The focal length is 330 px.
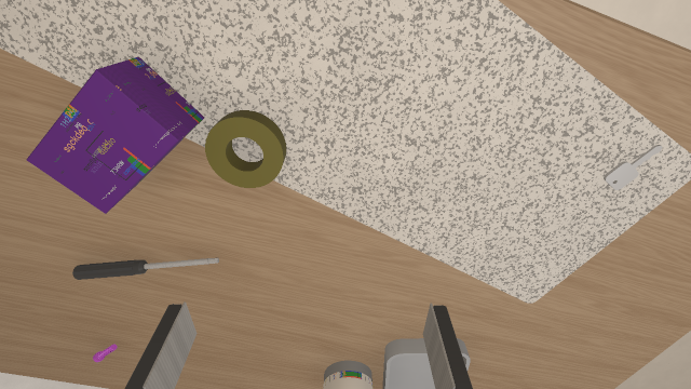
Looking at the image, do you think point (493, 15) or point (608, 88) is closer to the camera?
point (493, 15)

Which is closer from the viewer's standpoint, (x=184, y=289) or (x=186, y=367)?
(x=184, y=289)

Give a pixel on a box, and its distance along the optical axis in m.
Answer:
[114,133], 0.237 m

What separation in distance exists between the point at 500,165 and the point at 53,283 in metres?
0.51

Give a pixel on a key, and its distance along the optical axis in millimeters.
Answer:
(628,170), 312 millimeters

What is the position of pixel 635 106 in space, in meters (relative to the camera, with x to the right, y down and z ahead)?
(0.248, -0.075, 0.285)

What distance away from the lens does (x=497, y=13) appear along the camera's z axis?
0.25 m

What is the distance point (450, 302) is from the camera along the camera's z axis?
409mm

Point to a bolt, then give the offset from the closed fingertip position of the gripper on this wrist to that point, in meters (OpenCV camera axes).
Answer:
(104, 353), offset (-0.307, 0.165, 0.317)

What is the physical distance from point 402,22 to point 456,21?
0.133 feet

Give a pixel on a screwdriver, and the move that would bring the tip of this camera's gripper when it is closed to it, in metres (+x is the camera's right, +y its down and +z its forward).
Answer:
(130, 268), offset (-0.217, 0.033, 0.232)

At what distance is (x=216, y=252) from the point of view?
1.199ft

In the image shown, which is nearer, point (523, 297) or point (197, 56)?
point (197, 56)

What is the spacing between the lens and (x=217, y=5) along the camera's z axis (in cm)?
24.4

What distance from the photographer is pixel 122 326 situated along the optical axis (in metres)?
0.43

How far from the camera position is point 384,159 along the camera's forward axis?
308 mm

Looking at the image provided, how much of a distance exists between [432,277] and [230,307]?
0.25m

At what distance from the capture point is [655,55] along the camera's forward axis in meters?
0.26

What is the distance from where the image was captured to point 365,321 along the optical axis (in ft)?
1.40

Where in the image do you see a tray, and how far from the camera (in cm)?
(411,366), 47.2 cm

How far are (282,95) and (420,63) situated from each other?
0.379ft

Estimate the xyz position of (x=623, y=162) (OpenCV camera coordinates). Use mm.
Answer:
(259, -30, 310)
